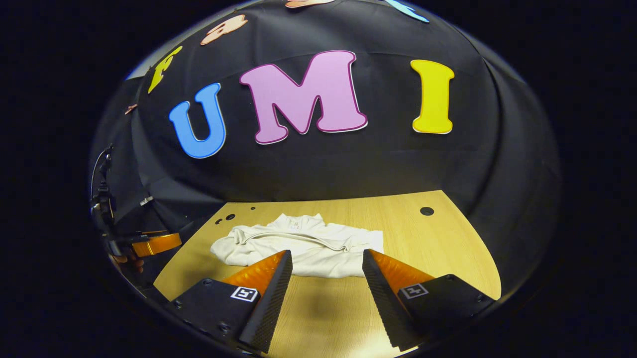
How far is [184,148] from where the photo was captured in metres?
0.498

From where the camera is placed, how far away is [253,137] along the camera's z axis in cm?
49.1

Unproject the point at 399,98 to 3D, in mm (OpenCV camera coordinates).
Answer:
(238, -284, 369)

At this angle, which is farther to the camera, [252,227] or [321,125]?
[252,227]

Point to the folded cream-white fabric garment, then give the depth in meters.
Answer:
[303,243], 0.457 meters

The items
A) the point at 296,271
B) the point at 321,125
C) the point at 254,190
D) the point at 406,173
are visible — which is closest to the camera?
the point at 296,271

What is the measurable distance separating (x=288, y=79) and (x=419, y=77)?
1.289 feet

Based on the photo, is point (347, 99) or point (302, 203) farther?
point (302, 203)

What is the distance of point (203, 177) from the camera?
63.8 centimetres

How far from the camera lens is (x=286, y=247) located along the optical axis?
0.451 metres

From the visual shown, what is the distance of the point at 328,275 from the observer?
1.082 feet

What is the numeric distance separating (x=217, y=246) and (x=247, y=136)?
475mm

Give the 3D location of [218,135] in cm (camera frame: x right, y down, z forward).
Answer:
(-37.0, -19.6, 47.8)

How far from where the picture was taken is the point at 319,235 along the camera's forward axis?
0.476 meters

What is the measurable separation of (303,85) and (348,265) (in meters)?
0.564

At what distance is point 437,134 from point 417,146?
94 millimetres

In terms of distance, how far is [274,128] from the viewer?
0.466 m

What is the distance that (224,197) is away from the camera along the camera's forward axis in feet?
2.382
